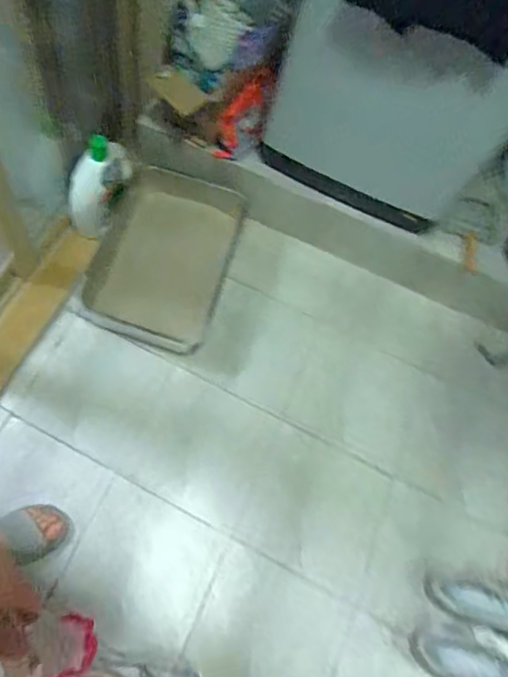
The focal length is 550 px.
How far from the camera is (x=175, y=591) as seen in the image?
1.284 meters

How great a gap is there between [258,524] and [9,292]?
2.796ft

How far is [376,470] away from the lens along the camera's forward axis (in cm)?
147.6

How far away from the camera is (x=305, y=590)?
4.433 ft

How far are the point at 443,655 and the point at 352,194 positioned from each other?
1.048 meters

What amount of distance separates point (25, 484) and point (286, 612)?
25.62 inches

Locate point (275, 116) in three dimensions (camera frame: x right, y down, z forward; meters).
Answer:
(0.045, -0.570, 1.328)

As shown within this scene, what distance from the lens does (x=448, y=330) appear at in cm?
160.5

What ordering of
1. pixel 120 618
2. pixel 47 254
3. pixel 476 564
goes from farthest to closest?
pixel 47 254
pixel 476 564
pixel 120 618

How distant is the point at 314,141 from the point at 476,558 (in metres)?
1.019

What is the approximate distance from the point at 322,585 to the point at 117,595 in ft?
1.482

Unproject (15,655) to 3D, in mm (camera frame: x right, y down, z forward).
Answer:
(-188, 237, 449)

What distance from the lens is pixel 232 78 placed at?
127.5cm

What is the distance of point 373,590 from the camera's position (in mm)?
1365

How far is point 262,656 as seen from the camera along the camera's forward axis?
129.3 cm

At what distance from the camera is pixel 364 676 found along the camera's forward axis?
1312 mm

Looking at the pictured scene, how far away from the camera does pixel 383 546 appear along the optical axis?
1406 millimetres

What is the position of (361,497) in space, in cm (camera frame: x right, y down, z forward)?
(24.0, 35.6, 144.4)

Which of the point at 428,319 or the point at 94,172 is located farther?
the point at 428,319

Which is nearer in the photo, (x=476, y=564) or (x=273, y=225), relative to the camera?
(x=476, y=564)

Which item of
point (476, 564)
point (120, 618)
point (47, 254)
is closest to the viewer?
point (120, 618)

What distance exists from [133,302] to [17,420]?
419mm

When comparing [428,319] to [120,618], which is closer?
[120,618]
